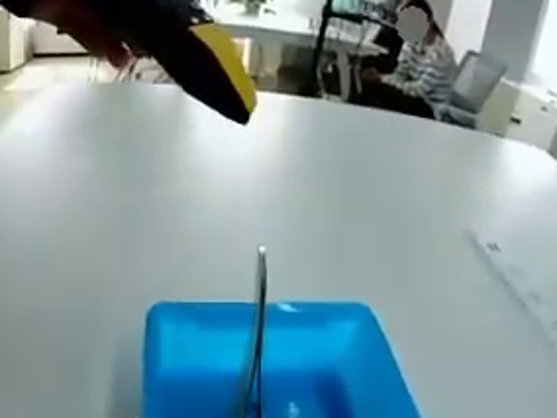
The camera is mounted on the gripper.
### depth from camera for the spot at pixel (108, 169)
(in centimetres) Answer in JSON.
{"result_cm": 41.7}

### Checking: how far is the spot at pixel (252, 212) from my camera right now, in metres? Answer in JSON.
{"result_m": 0.390}

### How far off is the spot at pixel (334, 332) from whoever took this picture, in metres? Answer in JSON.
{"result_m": 0.225}

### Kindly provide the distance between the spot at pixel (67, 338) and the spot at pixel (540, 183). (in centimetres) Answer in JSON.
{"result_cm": 79.7}

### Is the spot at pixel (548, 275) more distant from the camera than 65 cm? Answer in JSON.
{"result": false}

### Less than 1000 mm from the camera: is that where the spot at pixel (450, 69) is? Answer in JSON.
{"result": false}

